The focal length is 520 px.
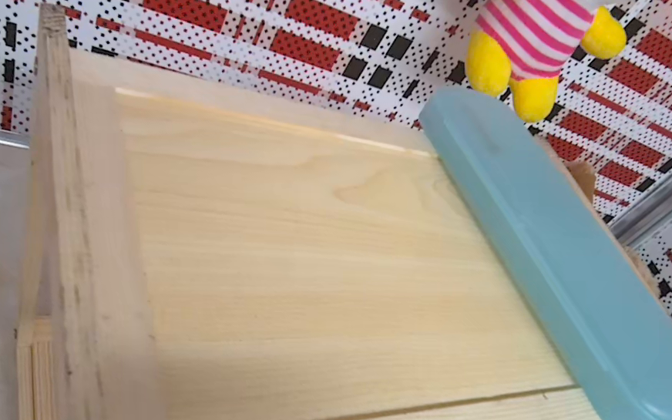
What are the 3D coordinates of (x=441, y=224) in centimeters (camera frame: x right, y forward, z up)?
(5.4, 27.8, -0.9)

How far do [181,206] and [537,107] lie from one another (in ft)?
1.268

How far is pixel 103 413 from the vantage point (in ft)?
0.376

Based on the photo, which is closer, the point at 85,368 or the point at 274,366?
the point at 85,368

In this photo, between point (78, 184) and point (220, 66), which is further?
point (220, 66)

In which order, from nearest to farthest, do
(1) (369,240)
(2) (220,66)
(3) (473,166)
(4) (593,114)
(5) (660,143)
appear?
(1) (369,240) < (3) (473,166) < (2) (220,66) < (4) (593,114) < (5) (660,143)

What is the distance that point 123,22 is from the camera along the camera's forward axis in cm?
45.0

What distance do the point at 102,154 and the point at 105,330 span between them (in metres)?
0.070

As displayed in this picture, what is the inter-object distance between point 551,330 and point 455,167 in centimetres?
10.3

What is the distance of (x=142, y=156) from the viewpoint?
0.199 m

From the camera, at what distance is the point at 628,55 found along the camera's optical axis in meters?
0.620

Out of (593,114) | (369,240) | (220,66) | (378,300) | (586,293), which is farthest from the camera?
(593,114)

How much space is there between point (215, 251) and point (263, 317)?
1.17 inches

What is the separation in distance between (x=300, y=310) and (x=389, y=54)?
402 millimetres

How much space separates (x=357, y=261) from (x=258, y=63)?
1.102ft

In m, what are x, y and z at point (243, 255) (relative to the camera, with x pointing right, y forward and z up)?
(-0.035, 0.192, -0.017)

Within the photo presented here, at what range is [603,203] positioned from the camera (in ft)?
2.649

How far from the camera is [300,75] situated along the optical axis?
1.763 feet

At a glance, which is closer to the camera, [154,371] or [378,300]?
[154,371]

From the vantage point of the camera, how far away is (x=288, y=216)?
221 mm

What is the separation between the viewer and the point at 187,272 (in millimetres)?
173

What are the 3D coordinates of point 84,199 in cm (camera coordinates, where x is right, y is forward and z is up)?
(-8.3, 16.8, 0.3)

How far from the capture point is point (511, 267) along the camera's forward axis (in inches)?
10.97
